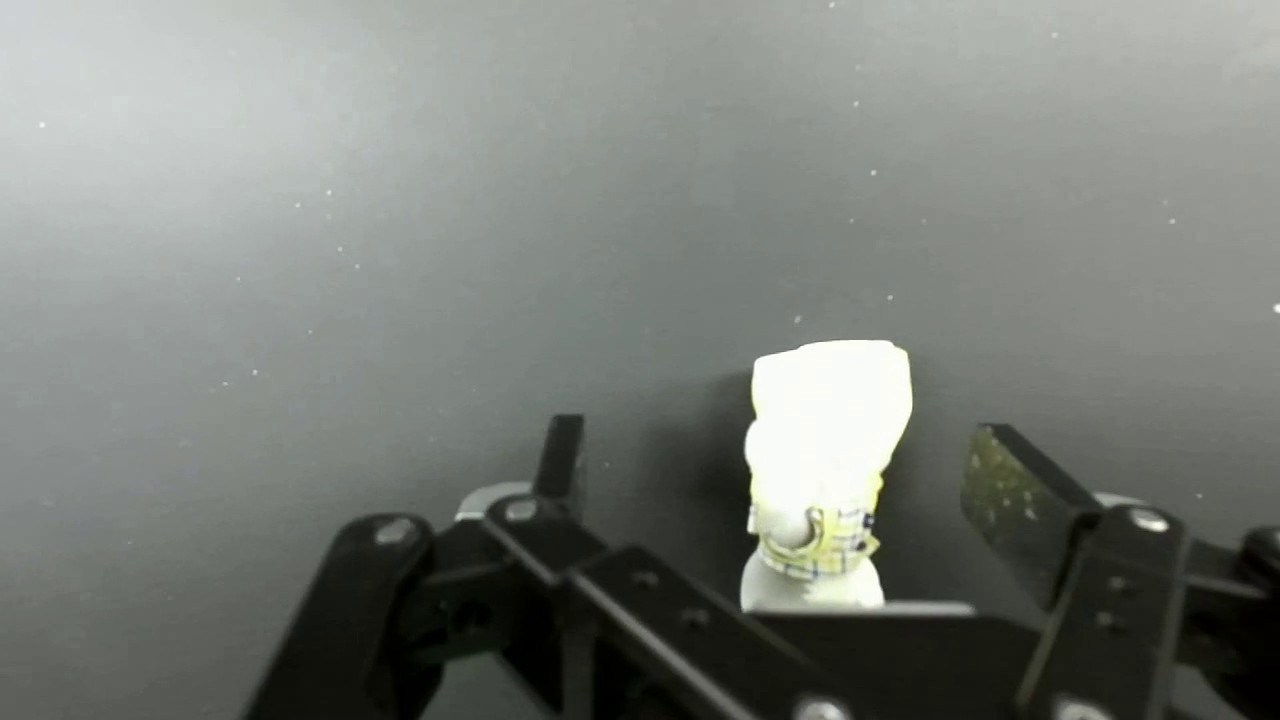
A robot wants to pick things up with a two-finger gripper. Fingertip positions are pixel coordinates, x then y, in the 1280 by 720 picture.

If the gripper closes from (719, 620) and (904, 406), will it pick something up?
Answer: No

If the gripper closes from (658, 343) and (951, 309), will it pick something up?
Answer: No

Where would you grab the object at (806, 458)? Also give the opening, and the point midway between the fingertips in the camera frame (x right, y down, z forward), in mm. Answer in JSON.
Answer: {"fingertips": [[700, 465], [928, 466]], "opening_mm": 59, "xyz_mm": [44, 27, 191]}

